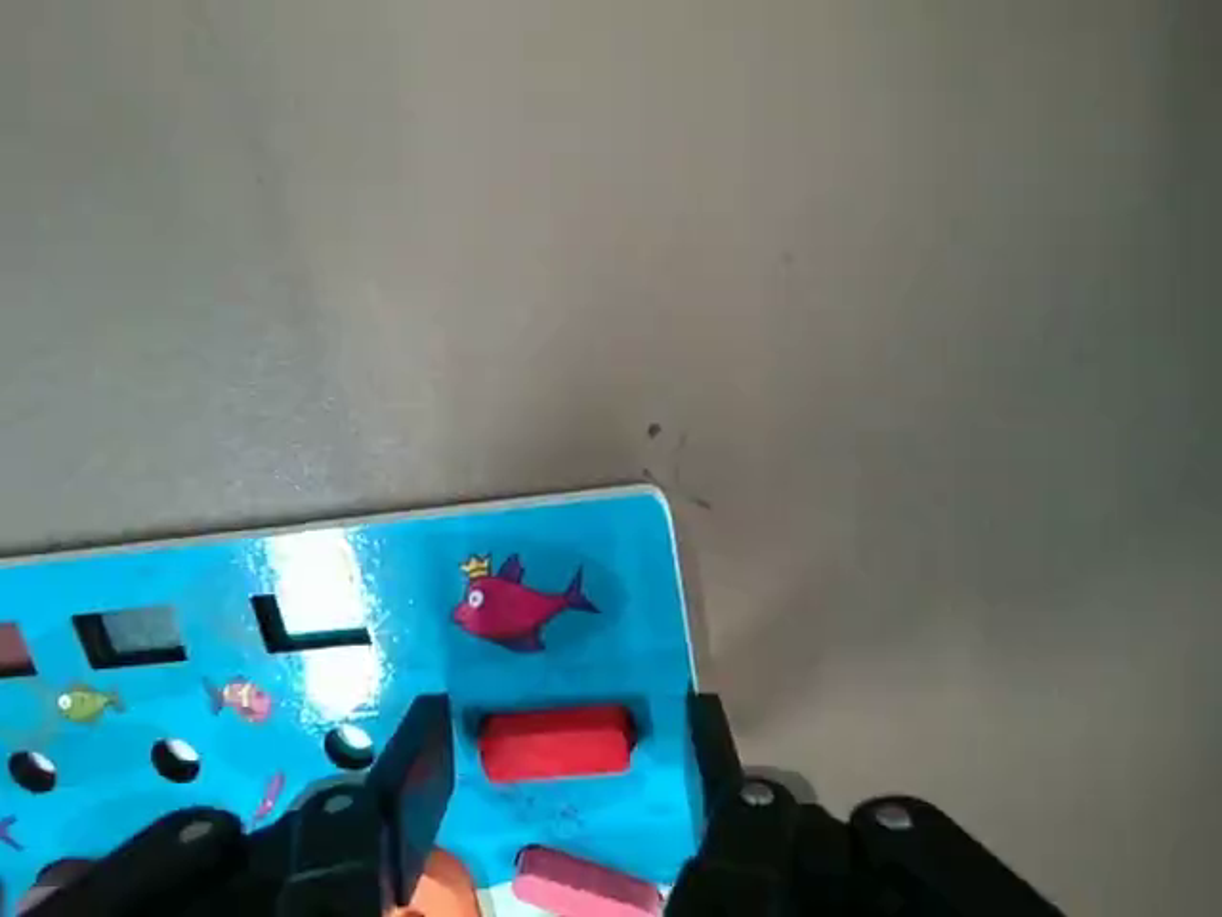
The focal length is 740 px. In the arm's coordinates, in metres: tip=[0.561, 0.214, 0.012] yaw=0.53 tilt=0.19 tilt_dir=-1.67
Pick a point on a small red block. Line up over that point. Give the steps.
Small red block: pixel (575, 740)
Spot straight below the gripper: (575, 712)
Gap right in the picture ≈ 0.000 m
Gap up in the picture ≈ -0.006 m
Picture right, in the arm's axes = (cos(yaw), sin(yaw)) = (cos(0.53), sin(0.53)) = (0.863, 0.506)
Picture up, in the arm's axes = (-sin(yaw), cos(yaw)) = (-0.506, 0.863)
Move = gap right · picture right + gap up · picture up = 0.000 · (0.863, 0.506) + (-0.006) · (-0.506, 0.863) = (0.003, -0.005) m
New position = tip + move = (0.561, 0.214) + (0.003, -0.005) = (0.564, 0.209) m
Distance to move = √(0.003² + (-0.005)²) = 0.006 m
Already lined up (within 0.02 m)? 0.006 < 0.02, so yes
